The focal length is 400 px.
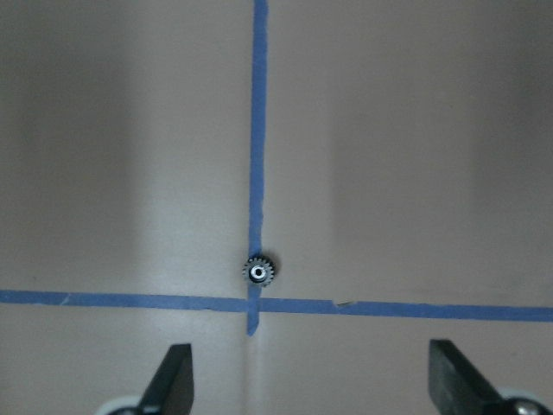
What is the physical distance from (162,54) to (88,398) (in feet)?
0.84

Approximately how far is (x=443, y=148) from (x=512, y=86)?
5.7 cm

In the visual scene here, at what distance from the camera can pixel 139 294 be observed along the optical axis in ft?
0.95

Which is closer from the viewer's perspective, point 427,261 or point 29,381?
point 427,261

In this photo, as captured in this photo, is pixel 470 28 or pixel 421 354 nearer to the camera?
pixel 470 28

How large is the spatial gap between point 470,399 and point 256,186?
18.8 cm

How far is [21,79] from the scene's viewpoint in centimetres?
28.2

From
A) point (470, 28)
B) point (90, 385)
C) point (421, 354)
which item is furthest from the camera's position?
point (90, 385)

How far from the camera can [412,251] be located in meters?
0.27

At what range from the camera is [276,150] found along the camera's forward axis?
10.66 inches

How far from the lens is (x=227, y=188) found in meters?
0.28

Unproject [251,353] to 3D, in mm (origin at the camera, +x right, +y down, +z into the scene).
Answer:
(-19, 103, 286)

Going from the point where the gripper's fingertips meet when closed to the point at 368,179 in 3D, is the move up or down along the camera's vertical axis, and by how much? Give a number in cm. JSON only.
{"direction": "up", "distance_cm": 7.6}

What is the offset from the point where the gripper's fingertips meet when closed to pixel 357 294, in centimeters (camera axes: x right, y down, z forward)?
(4.2, 0.2, 11.5)

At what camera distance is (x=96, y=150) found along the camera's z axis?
28.2cm

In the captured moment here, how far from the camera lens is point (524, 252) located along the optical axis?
0.26 meters

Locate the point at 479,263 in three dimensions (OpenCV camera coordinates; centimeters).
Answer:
(13.4, 3.7, 26.6)

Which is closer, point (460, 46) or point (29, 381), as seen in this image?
point (460, 46)

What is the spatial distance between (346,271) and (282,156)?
0.293 ft

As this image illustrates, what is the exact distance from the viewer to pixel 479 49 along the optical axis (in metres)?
0.25

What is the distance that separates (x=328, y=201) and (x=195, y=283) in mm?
109

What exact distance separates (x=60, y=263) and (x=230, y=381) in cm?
15.0

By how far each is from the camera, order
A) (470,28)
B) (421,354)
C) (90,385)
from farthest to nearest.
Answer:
(90,385) → (421,354) → (470,28)

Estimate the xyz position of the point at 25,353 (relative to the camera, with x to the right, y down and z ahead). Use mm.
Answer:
(-190, 110, 301)

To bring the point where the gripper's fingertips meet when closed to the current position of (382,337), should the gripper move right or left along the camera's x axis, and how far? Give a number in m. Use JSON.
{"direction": "right", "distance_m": 0.060}

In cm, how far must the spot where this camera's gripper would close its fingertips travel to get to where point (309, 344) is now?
12.8

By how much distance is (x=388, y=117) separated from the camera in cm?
26.2
